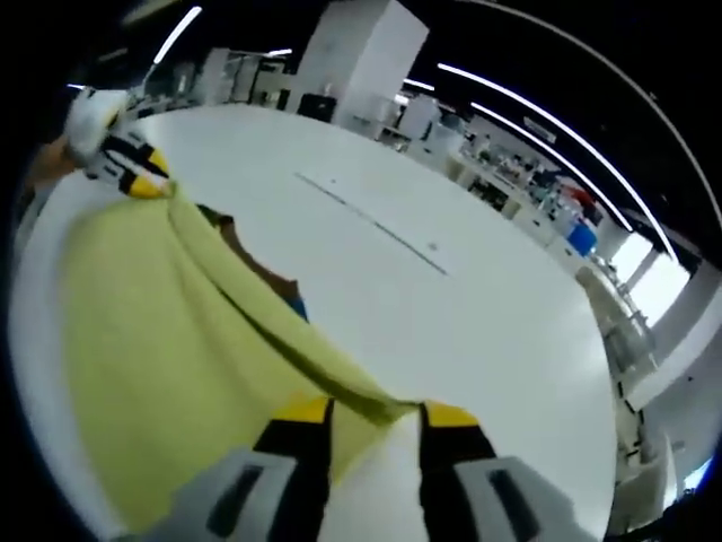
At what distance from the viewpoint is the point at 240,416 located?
9.8 centimetres

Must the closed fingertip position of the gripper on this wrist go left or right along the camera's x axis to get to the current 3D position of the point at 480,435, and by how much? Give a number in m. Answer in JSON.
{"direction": "right", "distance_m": 0.029}

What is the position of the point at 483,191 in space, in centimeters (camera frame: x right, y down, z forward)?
(210.7, -182.9, 382.5)

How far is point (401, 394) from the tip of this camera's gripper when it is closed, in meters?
0.033

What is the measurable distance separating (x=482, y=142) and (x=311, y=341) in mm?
5942

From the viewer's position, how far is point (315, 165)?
0.415m

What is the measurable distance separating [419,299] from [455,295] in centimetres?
5.5

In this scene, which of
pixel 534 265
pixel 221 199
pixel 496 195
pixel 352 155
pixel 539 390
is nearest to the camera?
pixel 539 390

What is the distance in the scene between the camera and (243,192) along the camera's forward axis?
0.269 metres

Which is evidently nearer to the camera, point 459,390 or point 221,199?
point 459,390

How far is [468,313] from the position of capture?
245 millimetres

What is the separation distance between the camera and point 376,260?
0.836 feet

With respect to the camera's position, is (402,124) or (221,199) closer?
(221,199)

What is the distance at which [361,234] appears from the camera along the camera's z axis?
28.3cm

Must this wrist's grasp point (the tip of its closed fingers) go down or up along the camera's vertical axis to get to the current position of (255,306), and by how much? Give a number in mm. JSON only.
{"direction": "up", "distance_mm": 45}

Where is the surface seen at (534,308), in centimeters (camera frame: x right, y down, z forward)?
(26.2, 3.1, 31.6)

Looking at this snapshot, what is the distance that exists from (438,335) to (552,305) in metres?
0.324

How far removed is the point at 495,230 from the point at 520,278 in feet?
0.651

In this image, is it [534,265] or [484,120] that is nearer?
[534,265]

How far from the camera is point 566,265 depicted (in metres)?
1.576

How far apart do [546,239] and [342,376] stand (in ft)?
7.234

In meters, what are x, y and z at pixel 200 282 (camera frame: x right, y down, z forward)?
(-0.116, -0.004, 0.132)

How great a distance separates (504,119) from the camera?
13.037 ft

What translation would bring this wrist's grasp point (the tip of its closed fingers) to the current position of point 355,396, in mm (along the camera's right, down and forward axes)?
(-20, 6, -1)

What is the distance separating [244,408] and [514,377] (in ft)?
0.774

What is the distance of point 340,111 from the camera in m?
2.114

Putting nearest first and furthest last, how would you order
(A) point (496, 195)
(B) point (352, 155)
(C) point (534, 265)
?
(C) point (534, 265), (B) point (352, 155), (A) point (496, 195)
